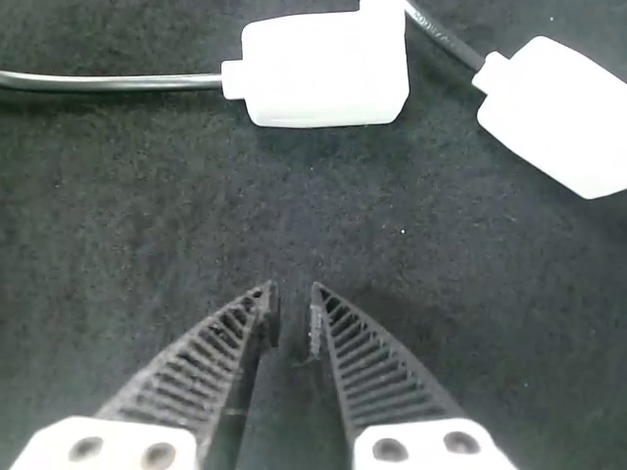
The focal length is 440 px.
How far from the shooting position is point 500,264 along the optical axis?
0.470ft

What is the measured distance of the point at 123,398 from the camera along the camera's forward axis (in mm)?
85

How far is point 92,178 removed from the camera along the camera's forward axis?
0.473 feet

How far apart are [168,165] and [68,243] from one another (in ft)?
0.131

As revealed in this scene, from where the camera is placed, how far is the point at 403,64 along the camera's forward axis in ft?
0.432

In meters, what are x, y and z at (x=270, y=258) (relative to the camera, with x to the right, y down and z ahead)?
(-0.012, 0.010, 0.142)

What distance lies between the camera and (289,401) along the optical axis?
0.450 ft

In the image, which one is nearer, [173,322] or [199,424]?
[199,424]

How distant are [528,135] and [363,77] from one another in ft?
0.190

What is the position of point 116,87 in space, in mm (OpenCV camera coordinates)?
(-62, -46, 145)

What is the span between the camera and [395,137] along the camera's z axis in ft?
0.483

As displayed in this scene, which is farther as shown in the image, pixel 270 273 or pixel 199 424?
pixel 270 273

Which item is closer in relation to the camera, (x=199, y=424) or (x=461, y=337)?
(x=199, y=424)

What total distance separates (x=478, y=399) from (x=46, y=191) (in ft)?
0.497

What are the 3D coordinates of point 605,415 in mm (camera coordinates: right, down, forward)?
(93, 58, 138)

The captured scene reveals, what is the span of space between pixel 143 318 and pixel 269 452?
0.057 meters

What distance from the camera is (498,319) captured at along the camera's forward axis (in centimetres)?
14.1

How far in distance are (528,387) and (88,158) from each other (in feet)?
0.516

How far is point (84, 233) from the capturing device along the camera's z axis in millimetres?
142

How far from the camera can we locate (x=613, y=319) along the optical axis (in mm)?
142
